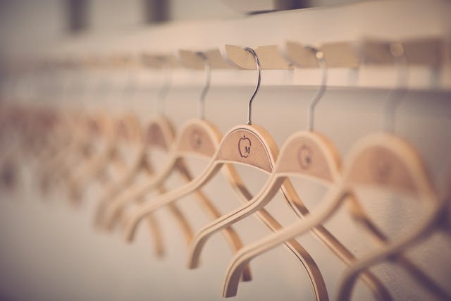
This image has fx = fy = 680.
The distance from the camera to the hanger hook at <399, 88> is 0.739 metres.
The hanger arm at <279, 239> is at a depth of 0.737 metres.
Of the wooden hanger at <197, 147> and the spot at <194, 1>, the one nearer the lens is the wooden hanger at <197, 147>.
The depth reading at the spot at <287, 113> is 0.952 metres.
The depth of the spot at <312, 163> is 0.724 metres.
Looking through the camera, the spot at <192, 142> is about 0.883 metres away.
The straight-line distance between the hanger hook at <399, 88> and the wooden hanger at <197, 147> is 0.270 metres.
